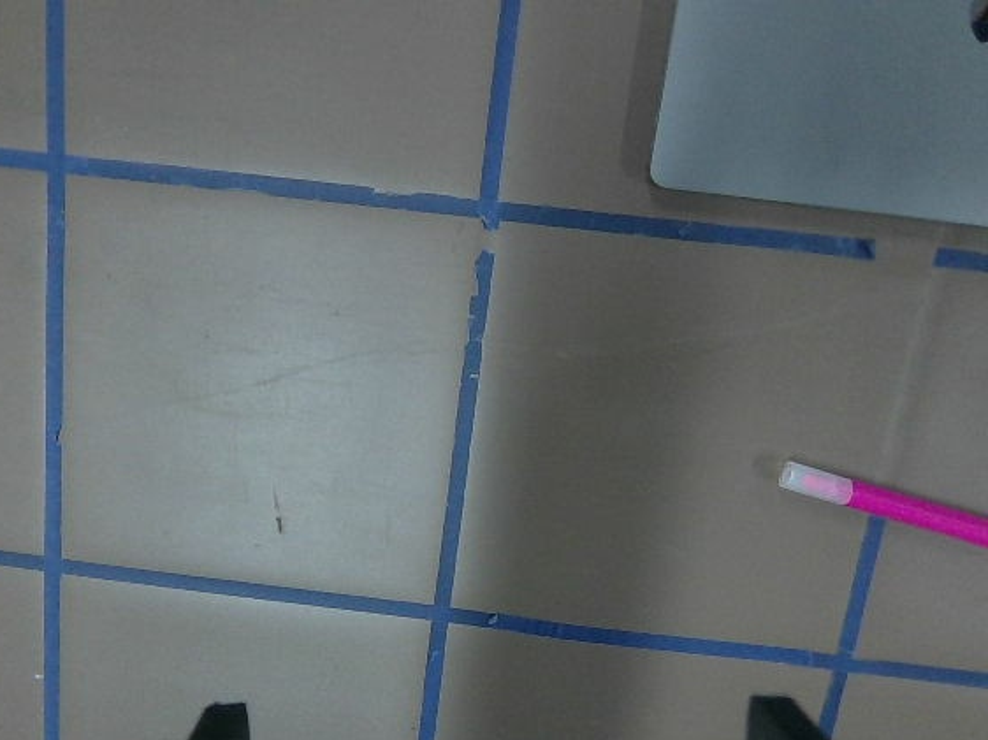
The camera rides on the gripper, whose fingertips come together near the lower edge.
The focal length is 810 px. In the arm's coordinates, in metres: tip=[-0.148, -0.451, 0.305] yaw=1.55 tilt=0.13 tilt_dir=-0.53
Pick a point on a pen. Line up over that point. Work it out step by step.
Pen: pixel (881, 501)
Going straight down, the gripper lands at: (487, 405)
Error right in the image ≈ 0.217 m
Error up in the image ≈ -0.050 m
Image right, in the arm's axes = (cos(yaw), sin(yaw)) = (cos(1.55), sin(1.55)) = (0.021, 1.000)
Image up, in the arm's axes = (-sin(yaw), cos(yaw)) = (-1.000, 0.021)
Move = error right × image right + error up × image up = 0.217 × (0.021, 1.000) + (-0.050) × (-1.000, 0.021) = (0.055, 0.216) m
New position = tip + move = (-0.148, -0.451) + (0.055, 0.216) = (-0.093, -0.235) m
Length of the move = √(0.055² + 0.216²) = 0.223 m
Already lined up (within 0.02 m)? 0.223 ≥ 0.02, so no
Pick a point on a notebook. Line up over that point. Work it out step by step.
Notebook: pixel (830, 87)
Going straight down, the gripper lands at: (487, 405)
Error right in the image ≈ 0.170 m
Error up in the image ≈ 0.167 m
Image right, in the arm's axes = (cos(yaw), sin(yaw)) = (cos(1.55), sin(1.55)) = (0.021, 1.000)
Image up, in the arm's axes = (-sin(yaw), cos(yaw)) = (-1.000, 0.021)
Move = error right × image right + error up × image up = 0.170 × (0.021, 1.000) + 0.167 × (-1.000, 0.021) = (-0.163, 0.174) m
New position = tip + move = (-0.148, -0.451) + (-0.163, 0.174) = (-0.311, -0.277) m
Length of the move = √((-0.163)² + 0.174²) = 0.238 m
Already lined up (within 0.02 m)? 0.238 ≥ 0.02, so no
